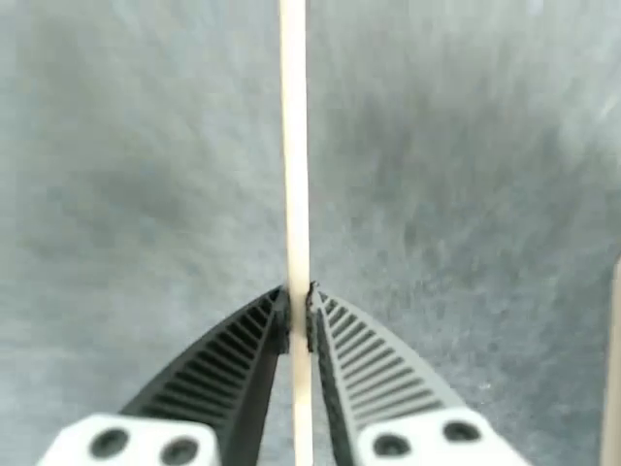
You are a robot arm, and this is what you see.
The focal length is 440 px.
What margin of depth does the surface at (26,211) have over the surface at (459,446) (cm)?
roughly 15.9 centimetres
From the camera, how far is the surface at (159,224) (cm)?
roughly 22.1 centimetres
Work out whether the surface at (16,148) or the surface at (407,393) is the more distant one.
the surface at (16,148)
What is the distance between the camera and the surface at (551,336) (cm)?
roughly 19.4 centimetres
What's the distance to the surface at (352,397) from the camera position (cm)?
roughly 8.7 centimetres
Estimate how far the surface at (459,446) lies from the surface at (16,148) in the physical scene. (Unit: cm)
roughly 25.2 centimetres
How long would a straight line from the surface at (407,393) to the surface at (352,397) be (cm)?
roughly 1.1 centimetres
